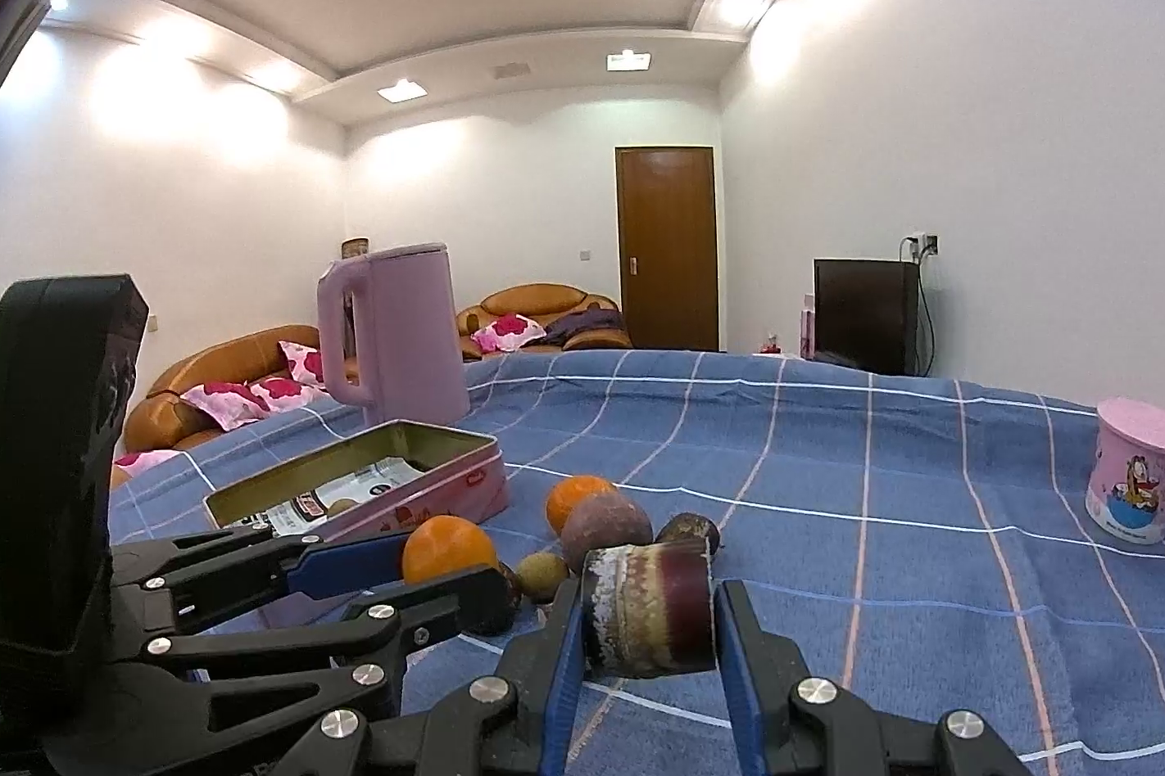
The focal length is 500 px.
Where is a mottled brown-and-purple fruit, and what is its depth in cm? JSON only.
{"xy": [607, 519], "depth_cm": 23.9}
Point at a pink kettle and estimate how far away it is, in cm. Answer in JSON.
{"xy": [406, 337], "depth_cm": 50.8}
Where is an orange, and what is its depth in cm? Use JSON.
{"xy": [443, 544], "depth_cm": 15.3}
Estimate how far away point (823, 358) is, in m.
2.140
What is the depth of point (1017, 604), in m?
0.201
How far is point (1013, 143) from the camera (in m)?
0.889
